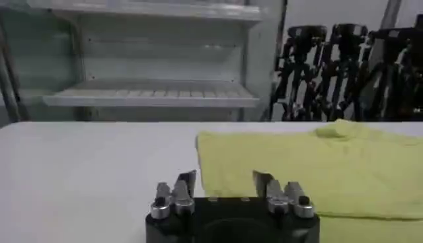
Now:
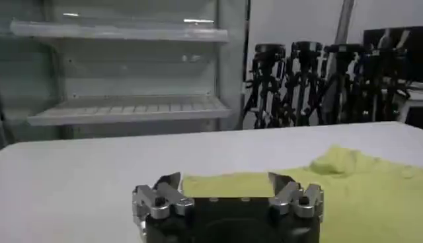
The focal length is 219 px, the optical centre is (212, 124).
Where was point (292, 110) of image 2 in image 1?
[326, 103]
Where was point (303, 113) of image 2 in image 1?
[338, 107]
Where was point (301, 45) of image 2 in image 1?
[343, 28]
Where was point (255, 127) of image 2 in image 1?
[283, 119]
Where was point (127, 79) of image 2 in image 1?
[147, 61]
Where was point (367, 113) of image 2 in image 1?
[418, 110]
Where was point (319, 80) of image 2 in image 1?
[359, 71]
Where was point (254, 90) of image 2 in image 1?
[284, 79]
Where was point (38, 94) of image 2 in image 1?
[55, 73]
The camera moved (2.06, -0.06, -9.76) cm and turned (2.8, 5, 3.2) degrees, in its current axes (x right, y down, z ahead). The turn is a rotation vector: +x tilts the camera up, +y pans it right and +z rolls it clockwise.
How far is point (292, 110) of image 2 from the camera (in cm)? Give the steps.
Match in image 1: (326, 103)
Lens distortion: small
With the camera's turn undone = (326, 103) rotated by (-2.8, -5, -3.2) degrees = (301, 109)
Parallax in x = 301 − 292 = 9 px, too small to triangulate
Depth by eye ≈ 132.7 cm
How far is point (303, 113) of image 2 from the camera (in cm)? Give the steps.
Match in image 1: (338, 107)
Lens distortion: small
With the camera's turn undone = (338, 107) rotated by (-2.8, -5, -3.2) degrees = (313, 112)
Parallax in x = 313 − 303 = 10 px
Pixels from centre = 313 − 212 = 101 px
Depth = (focal length × move right − pixels from centre × move ahead) / parallax = (219 × 2.06 − 101 × (-9.76)) / 10 = (451.14 − (-985.76)) / 10 = 1436.9 / 10 = 143.7 cm
